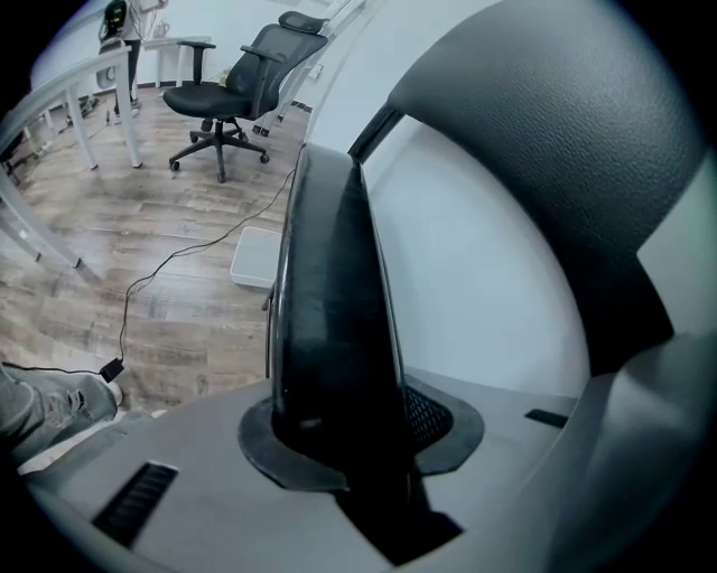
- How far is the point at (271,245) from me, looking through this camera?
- 74.0 cm
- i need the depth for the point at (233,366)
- 56.7 cm
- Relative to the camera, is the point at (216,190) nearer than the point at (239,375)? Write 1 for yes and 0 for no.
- 0
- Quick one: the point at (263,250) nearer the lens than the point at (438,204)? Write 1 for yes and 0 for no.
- 0
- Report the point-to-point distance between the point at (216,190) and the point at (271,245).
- 55.7 cm
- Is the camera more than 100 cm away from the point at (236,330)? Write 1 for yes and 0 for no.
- 0
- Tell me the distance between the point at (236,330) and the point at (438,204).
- 81.5 cm
